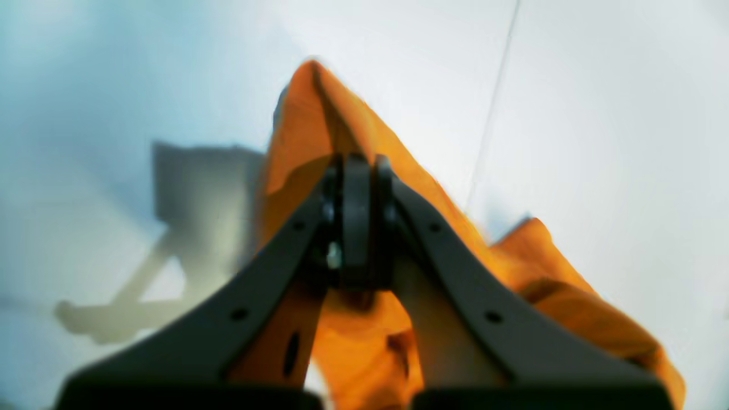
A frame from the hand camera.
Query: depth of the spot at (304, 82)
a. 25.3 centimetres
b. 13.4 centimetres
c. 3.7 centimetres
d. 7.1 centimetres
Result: b
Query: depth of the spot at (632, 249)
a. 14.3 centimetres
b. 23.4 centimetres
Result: b
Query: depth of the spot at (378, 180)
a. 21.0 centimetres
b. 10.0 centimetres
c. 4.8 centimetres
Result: b
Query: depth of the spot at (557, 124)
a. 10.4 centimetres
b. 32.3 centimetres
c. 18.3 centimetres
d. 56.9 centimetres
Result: c
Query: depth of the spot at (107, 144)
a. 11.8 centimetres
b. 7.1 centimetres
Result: a
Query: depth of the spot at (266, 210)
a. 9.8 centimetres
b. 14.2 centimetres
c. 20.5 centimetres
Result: b
